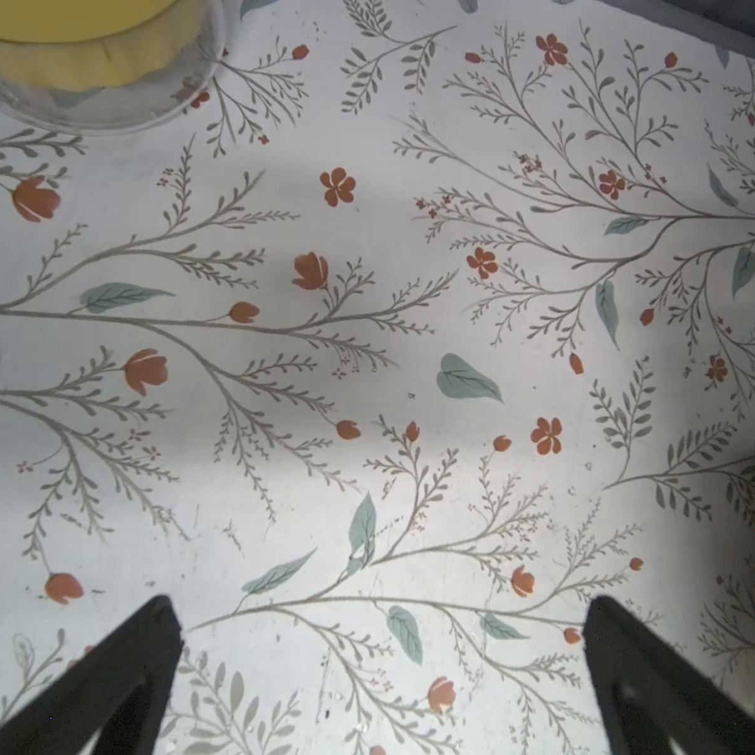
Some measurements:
Distance and direction, both horizontal and vertical, from the gripper's aim to the yellow pencil cup at (93, 67) in m? Answer in a sentence.
You point straight at the yellow pencil cup at (93, 67) after moving 0.092 metres to the left and 0.110 metres up.
How far must the end effector move forward until its tips are level with the yellow pencil cup at (93, 67) in m? Answer in a sentence.
Counting only the direction the gripper points, the yellow pencil cup at (93, 67) is ahead of the jaw tips by 0.101 metres.
